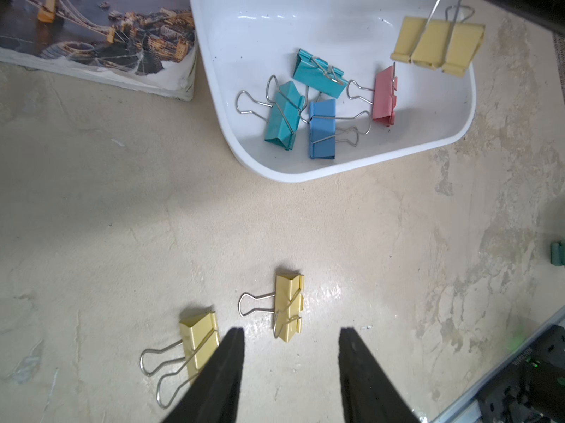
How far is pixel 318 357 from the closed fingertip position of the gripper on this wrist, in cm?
17.2

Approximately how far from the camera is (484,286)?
0.320 meters

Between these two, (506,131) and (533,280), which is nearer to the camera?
(506,131)

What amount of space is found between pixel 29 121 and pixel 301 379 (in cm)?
29.4

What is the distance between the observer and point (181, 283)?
0.200 m

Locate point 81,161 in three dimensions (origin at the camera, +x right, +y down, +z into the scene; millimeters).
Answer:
(-146, -34, 178)

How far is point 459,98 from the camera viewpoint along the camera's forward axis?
8.88 inches

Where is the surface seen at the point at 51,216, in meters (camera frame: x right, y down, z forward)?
(-0.162, 0.003, 0.173)

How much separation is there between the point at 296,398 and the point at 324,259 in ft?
0.418

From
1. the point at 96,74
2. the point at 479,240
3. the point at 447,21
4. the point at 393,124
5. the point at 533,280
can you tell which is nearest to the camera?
the point at 447,21

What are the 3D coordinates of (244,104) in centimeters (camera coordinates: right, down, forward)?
(-3.4, -9.0, 21.1)

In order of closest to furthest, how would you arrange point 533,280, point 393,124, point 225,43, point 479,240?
point 225,43, point 393,124, point 479,240, point 533,280

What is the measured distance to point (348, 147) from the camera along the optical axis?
0.808 ft

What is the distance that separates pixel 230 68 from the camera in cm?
20.7

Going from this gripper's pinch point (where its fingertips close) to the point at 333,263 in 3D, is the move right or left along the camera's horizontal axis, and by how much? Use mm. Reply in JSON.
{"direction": "right", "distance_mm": 48}

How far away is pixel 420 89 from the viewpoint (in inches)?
10.47

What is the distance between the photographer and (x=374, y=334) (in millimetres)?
261

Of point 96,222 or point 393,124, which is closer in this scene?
point 96,222

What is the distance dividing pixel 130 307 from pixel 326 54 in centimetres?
27.6

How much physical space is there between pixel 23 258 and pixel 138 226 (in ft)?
0.230

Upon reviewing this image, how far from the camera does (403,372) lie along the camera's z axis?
27.5cm

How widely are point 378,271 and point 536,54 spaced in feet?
1.432

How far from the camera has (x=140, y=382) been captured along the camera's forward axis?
19.2 centimetres

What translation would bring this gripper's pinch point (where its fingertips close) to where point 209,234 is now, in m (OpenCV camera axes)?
(-0.067, -0.030, 0.110)

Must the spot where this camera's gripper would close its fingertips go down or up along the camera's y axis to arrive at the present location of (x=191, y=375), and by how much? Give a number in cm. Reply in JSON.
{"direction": "down", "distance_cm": 7.2}

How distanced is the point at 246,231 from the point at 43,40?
0.182 metres

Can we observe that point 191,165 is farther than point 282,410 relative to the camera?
No
